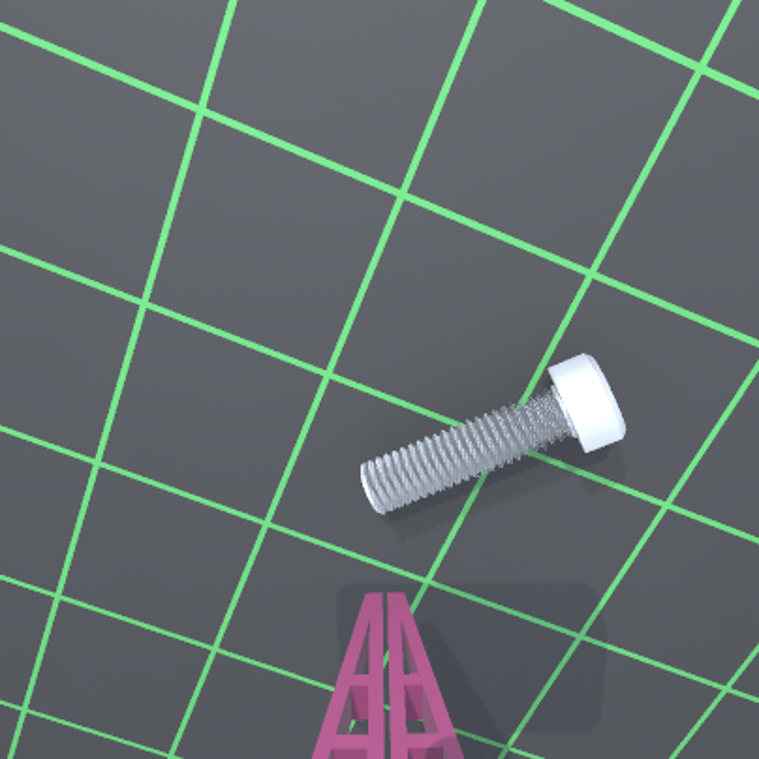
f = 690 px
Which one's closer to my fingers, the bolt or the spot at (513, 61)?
the bolt
